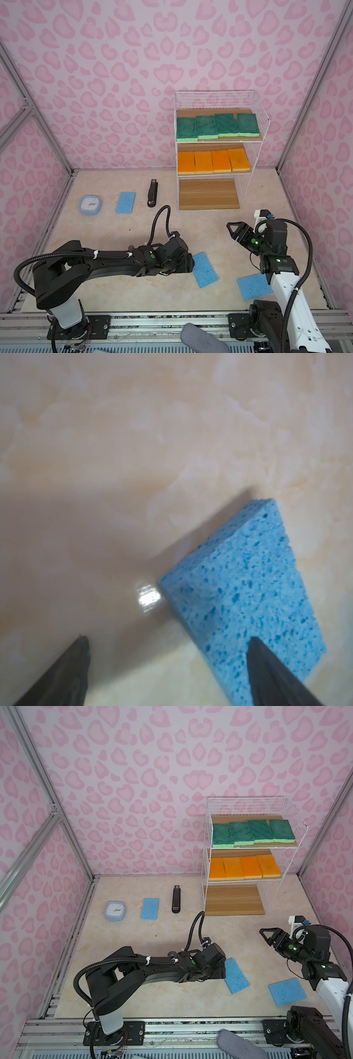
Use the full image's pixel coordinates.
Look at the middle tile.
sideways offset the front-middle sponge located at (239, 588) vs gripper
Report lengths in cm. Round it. right by 4 cm
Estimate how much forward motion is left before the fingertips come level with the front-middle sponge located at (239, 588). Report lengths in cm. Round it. approx. 3 cm
